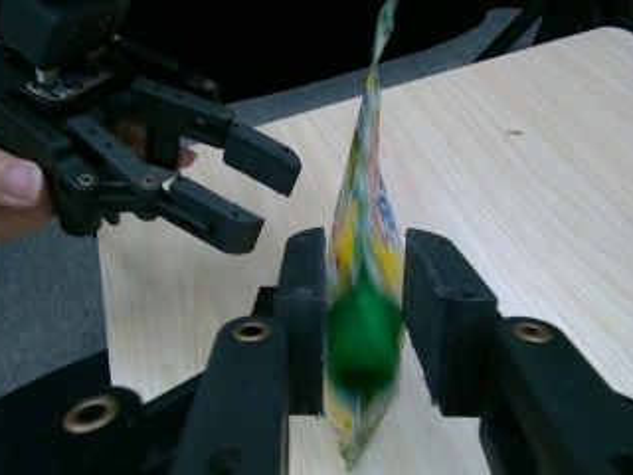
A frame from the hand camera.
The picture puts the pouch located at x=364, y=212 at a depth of 102mm.
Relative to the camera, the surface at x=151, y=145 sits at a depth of 229mm.
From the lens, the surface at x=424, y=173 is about 373mm away.
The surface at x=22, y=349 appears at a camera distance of 963mm.
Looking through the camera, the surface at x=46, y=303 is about 1023mm away.
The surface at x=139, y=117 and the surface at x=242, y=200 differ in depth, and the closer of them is the surface at x=139, y=117.
